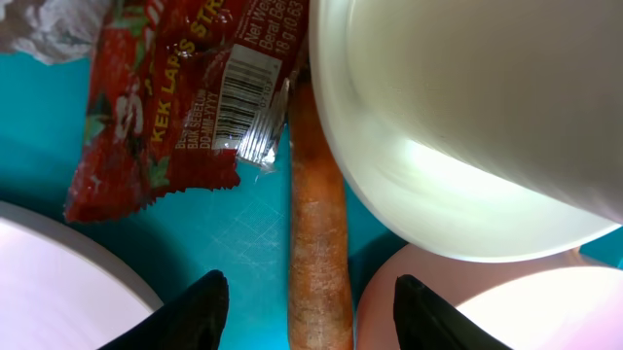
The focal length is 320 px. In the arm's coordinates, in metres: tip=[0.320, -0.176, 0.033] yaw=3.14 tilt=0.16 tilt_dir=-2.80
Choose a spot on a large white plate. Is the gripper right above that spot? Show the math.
Large white plate: pixel (477, 219)
Going straight down, the gripper lands at: (302, 254)
Offset right in the image ≈ 0.049 m
Offset up in the image ≈ 0.021 m
Image right, in the arm's axes = (cos(yaw), sin(yaw)) = (cos(3.14), sin(3.14)) = (-1.000, 0.002)
Image up, in the arm's axes = (-sin(yaw), cos(yaw)) = (-0.002, -1.000)
Move = offset right × image right + offset up × image up = 0.049 × (-1.000, 0.002) + 0.021 × (-0.002, -1.000) = (-0.049, -0.021) m
New position = tip + move = (0.320, -0.176) + (-0.049, -0.021) = (0.271, -0.197) m
Length of the move = √((-0.049)² + (-0.021)²) = 0.053 m
Lined up (within 0.02 m)? 0.053 ≥ 0.02, so no
